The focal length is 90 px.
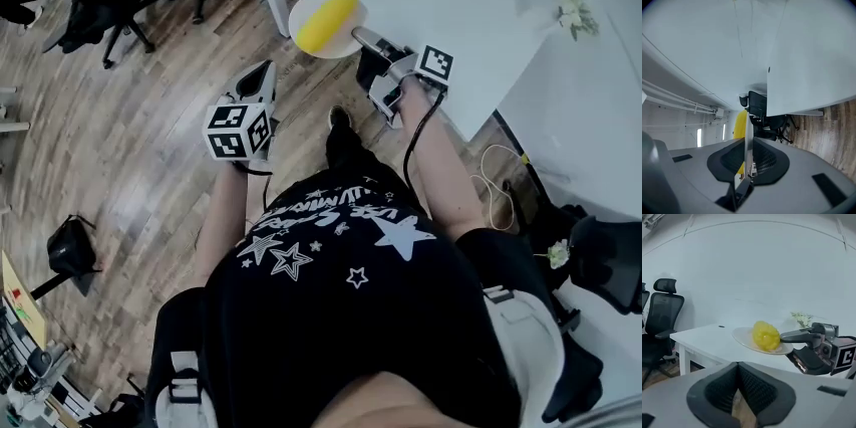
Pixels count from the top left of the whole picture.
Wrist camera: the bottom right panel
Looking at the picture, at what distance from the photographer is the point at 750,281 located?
94.1cm

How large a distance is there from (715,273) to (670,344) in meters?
0.988

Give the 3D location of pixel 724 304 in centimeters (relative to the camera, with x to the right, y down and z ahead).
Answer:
(-28.7, -19.4, 101.2)

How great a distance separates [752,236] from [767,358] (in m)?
1.324

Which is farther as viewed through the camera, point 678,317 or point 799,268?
point 678,317

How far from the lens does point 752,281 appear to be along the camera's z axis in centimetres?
94.1

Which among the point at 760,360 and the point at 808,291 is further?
the point at 808,291

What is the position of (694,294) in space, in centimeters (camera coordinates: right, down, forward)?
(-74.4, -37.0, 106.9)

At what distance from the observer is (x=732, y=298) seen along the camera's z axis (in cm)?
99.2

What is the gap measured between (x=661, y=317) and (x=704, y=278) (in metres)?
0.785

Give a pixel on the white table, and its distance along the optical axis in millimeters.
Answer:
[705,340], 514 millimeters

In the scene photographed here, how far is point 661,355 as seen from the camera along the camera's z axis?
2.088ft

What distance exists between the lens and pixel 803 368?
186 millimetres

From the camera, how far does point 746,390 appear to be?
8.7 cm

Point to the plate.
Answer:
(746, 342)

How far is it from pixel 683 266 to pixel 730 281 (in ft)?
3.010

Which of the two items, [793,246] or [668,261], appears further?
[668,261]

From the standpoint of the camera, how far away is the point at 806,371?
176 mm

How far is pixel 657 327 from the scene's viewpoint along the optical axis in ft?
2.656
